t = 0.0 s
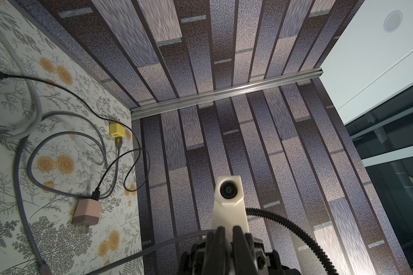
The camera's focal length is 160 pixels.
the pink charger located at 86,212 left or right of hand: left
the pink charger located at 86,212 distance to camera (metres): 0.33
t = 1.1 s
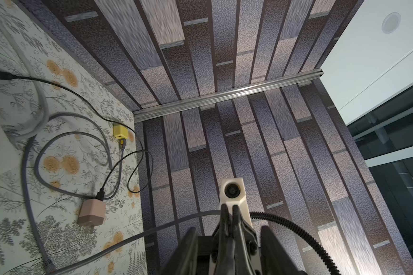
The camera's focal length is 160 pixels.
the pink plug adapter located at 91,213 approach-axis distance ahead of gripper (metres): 0.17
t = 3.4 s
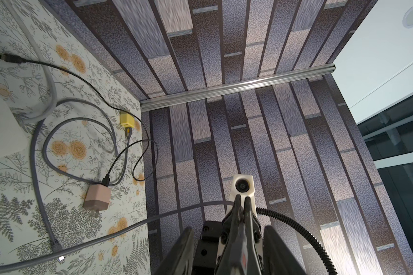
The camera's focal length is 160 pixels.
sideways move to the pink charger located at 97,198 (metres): 0.27 left
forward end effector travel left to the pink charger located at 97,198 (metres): 0.19
